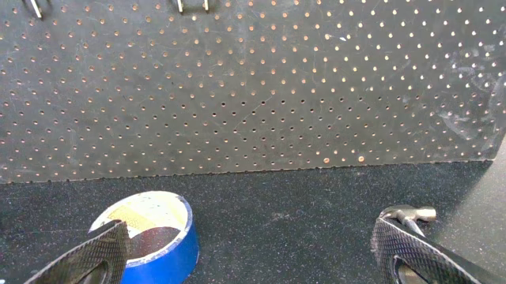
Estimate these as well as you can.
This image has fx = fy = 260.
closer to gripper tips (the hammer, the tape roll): The tape roll
